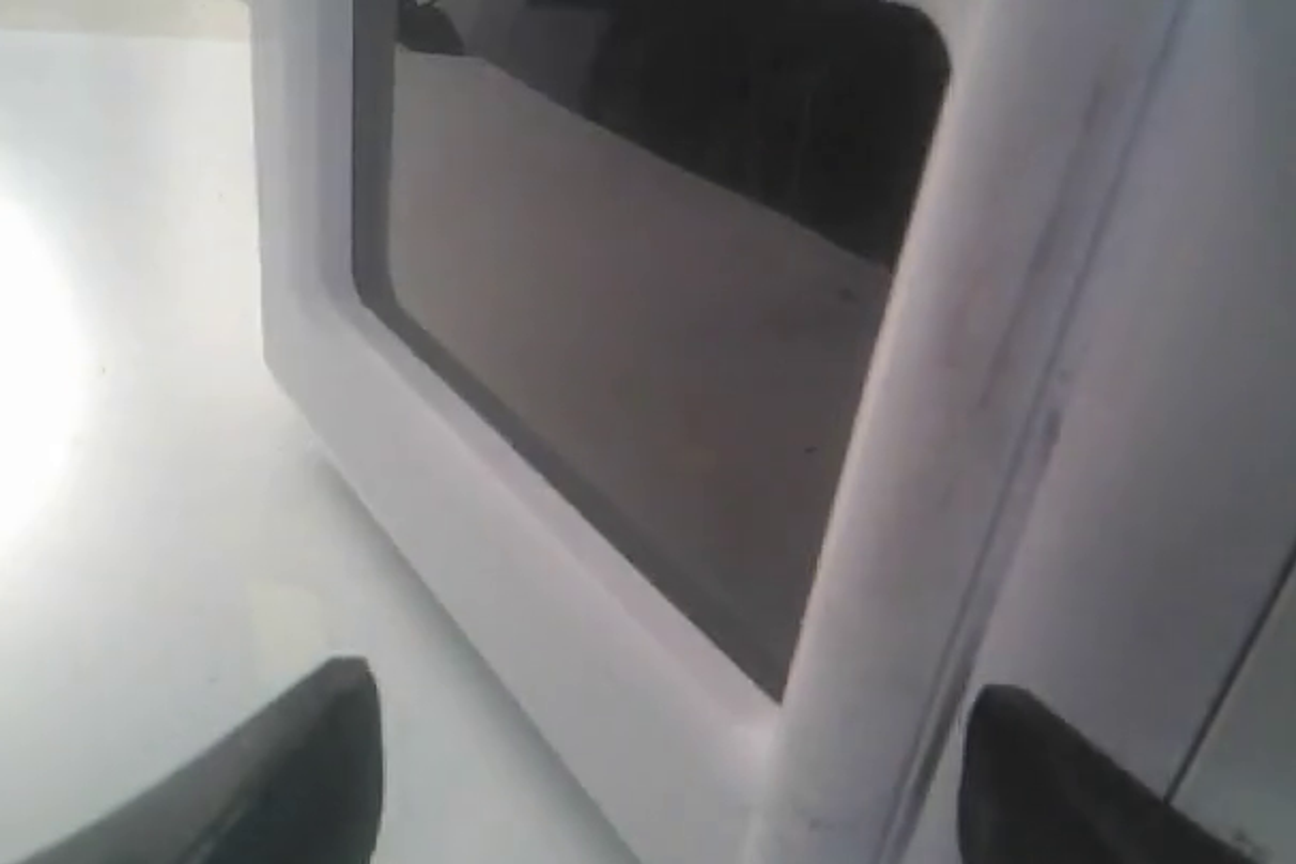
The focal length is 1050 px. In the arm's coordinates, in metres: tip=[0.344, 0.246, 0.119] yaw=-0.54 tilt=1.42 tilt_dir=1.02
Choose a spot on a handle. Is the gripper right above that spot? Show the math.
Handle: at (899, 644)
Where the gripper would land: below the image
Offset right in the image ≈ 0.028 m
Offset up in the image ≈ 0.016 m
Image right, in the arm's axes = (cos(yaw), sin(yaw)) = (cos(-0.54), sin(-0.54)) = (0.858, -0.514)
Image up, in the arm's axes = (-sin(yaw), cos(yaw)) = (0.514, 0.858)
Move = offset right × image right + offset up × image up = 0.028 × (0.858, -0.514) + 0.016 × (0.514, 0.858) = (0.032, -0.001) m
Goal = tip + move = (0.344, 0.246) + (0.032, -0.001) = (0.376, 0.245) m
Distance to move = √(0.032² + (-0.001)²) = 0.032 m
Lined up (within 0.02 m)? 0.032 ≥ 0.02, so no
